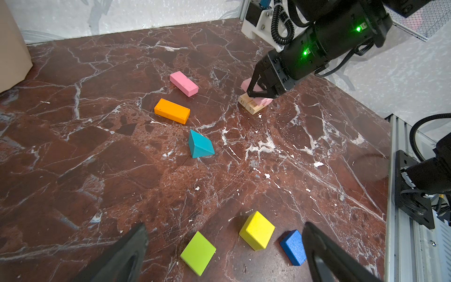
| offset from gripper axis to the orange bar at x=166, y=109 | 0.102m to the left; 0.006m up. |
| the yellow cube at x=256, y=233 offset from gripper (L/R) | 0.041m to the right. |
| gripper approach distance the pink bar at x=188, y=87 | 0.289m. |
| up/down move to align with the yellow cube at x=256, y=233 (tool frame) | 0.098m down. |
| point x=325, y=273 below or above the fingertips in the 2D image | Below. |
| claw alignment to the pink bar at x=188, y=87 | 0.073m to the left; 0.030m up. |
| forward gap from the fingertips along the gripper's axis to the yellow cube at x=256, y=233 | 0.066m. |
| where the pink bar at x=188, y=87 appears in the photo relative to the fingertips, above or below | Above. |
